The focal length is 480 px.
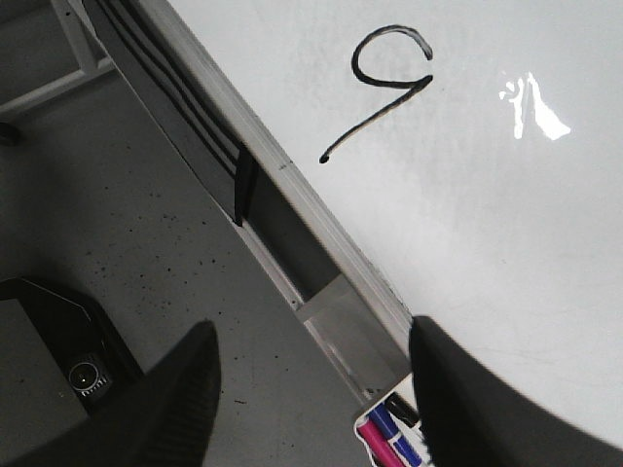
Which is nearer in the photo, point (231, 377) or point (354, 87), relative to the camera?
point (354, 87)

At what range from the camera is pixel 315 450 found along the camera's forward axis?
1046 mm

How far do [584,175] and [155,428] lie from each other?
234 mm

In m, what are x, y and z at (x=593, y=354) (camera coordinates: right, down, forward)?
(0.146, 0.069, 0.253)

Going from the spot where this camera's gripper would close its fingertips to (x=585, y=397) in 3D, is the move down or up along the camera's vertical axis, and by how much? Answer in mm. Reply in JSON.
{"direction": "down", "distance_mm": 62}

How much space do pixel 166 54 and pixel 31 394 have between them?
1.804 ft

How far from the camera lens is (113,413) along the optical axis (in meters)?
0.075

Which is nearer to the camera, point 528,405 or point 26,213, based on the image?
point 528,405

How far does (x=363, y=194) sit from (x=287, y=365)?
34.10 inches

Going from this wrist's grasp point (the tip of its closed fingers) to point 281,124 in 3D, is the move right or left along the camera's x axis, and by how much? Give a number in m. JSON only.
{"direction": "left", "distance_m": 0.023}

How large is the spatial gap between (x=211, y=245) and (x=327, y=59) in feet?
2.948

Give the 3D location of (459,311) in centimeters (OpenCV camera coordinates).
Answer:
(8.6, 5.3, 28.5)

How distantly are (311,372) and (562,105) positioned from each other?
0.956m

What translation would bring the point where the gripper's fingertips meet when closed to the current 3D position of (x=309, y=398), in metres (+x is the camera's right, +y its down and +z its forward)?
(-0.015, 0.362, 0.959)

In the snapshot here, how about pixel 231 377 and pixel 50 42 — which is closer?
pixel 231 377

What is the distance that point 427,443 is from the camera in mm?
102

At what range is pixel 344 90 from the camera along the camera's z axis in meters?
0.291

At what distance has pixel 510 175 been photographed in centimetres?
25.4

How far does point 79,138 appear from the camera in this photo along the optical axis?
1.157m

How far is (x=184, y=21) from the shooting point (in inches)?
13.29

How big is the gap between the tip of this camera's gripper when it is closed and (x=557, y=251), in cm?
18.4

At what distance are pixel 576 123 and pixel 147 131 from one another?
1.117 m

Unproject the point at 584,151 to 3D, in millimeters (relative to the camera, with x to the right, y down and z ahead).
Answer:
(131, -35, 234)

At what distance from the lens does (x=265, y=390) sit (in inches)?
41.94

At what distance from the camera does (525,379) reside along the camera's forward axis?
27.5cm

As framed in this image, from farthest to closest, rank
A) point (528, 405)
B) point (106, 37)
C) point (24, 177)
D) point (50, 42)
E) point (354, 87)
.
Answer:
point (50, 42) → point (24, 177) → point (106, 37) → point (354, 87) → point (528, 405)

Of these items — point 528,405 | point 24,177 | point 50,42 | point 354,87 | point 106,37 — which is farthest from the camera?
point 50,42
